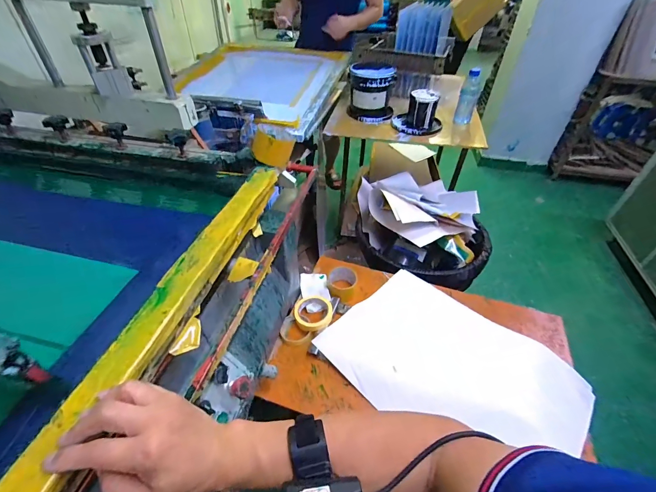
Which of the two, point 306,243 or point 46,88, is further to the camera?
point 306,243

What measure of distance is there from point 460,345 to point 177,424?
692mm

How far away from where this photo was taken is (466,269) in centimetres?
112.6

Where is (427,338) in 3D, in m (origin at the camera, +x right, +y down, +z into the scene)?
(0.254, 0.235, 0.799)

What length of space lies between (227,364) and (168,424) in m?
0.325

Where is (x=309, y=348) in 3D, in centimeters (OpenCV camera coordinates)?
(-4.7, 26.0, 79.7)

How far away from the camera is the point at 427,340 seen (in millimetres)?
793

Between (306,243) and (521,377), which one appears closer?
(521,377)

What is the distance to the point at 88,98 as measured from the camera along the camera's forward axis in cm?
72.0

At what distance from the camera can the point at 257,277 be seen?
0.528 metres

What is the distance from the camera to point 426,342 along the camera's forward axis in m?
0.788

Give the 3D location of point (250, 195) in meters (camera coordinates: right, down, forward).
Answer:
(-0.139, -0.090, 0.561)

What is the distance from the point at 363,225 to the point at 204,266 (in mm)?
918

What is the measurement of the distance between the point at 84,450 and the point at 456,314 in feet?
2.715

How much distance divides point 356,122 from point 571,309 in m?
1.585

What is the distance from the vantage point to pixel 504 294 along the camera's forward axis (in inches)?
69.99

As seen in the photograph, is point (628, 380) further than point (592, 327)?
No

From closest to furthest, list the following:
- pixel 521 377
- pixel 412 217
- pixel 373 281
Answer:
1. pixel 521 377
2. pixel 373 281
3. pixel 412 217

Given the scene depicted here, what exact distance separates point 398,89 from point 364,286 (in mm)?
1237

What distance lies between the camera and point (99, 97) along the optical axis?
718mm

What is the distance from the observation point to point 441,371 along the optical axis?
734 millimetres

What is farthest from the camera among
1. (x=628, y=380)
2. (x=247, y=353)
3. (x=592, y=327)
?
(x=592, y=327)

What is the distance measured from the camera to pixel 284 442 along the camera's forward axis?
0.313 metres
